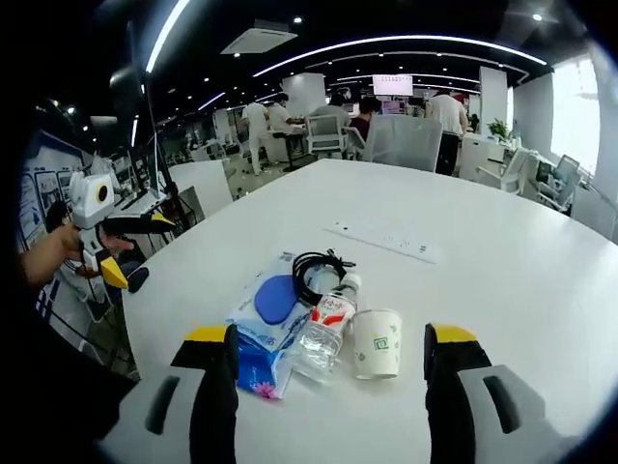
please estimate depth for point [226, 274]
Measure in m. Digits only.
0.430
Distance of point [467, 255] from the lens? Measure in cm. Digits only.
38.8
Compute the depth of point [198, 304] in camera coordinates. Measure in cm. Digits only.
35.8
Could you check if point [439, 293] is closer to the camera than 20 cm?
no
